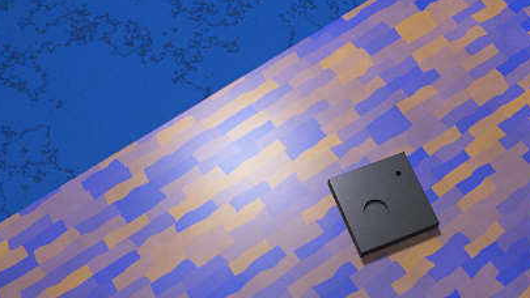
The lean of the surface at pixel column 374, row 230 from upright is 90°.
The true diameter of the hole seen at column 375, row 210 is 0.7 inches.
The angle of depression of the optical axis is 64°.
